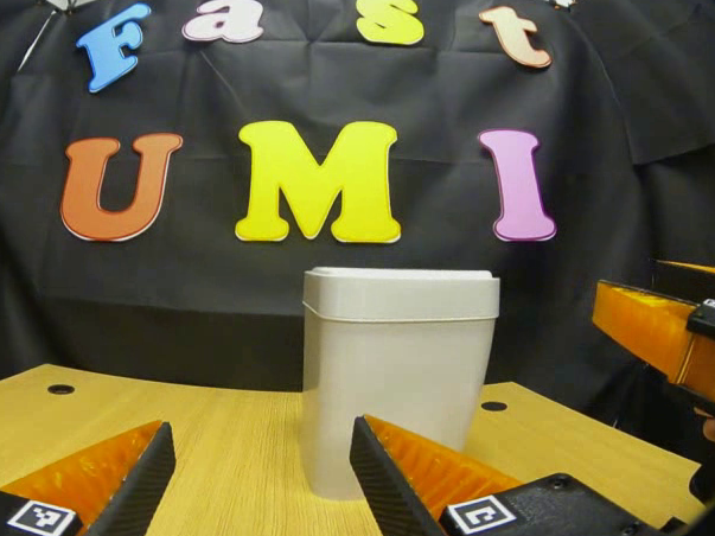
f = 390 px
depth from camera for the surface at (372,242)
Looks like 30.1 in.
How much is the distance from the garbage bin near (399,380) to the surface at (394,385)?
That's roughly 0.3 in.
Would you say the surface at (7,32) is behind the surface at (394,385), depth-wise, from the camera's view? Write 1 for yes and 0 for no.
1
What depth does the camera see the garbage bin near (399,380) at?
It's roughly 13.0 in from the lens.
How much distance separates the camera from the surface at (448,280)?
Looks like 13.1 in.
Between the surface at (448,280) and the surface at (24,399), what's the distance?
approx 25.9 in
